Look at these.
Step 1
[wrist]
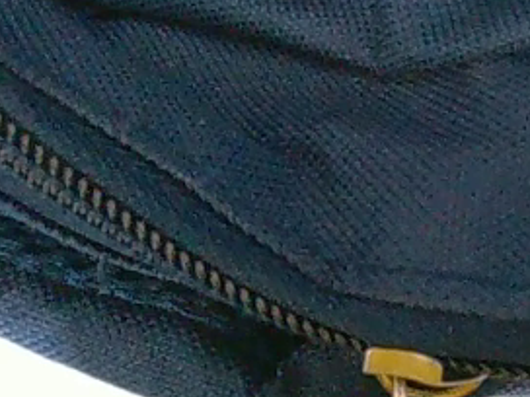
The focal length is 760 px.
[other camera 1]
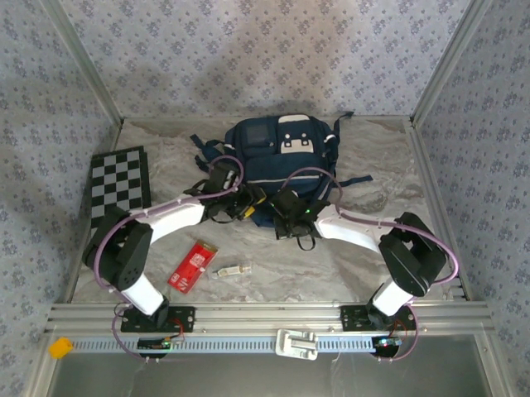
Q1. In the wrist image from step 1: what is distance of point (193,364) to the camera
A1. 89 millimeters

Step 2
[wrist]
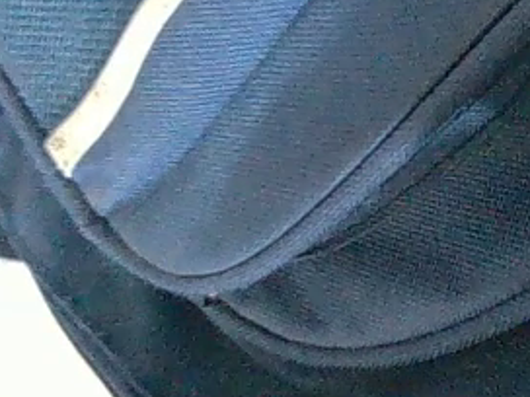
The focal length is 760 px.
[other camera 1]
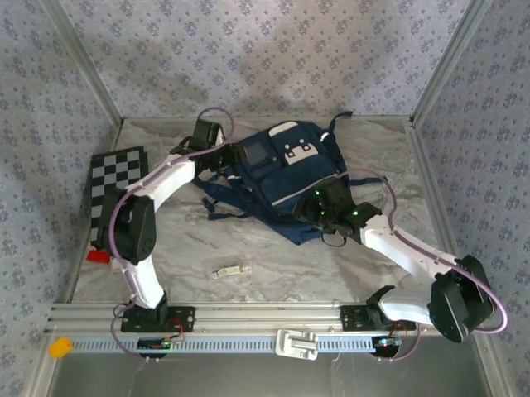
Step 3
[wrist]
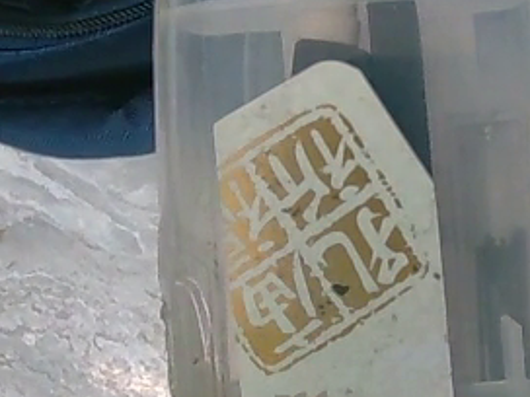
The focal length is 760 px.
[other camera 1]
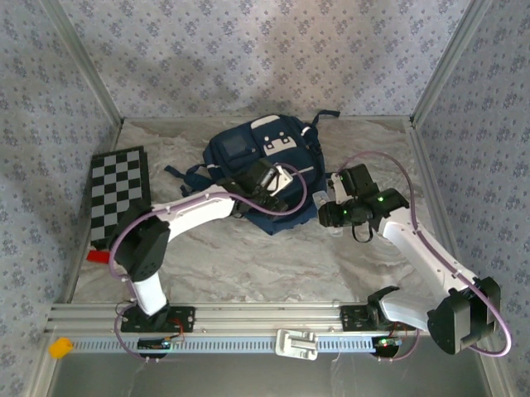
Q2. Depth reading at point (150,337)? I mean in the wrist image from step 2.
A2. 189 millimeters

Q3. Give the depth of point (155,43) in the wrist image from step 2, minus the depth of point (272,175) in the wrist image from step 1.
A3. 72 millimeters

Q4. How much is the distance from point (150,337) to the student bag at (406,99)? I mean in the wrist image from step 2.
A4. 98 millimeters

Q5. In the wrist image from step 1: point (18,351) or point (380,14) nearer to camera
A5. Point (380,14)

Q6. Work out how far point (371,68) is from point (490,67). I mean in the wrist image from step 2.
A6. 21 millimeters

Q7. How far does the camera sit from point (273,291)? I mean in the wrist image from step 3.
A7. 83 millimeters

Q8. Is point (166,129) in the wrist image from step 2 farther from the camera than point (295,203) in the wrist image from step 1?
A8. Yes

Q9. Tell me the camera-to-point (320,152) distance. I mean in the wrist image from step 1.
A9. 85 millimeters

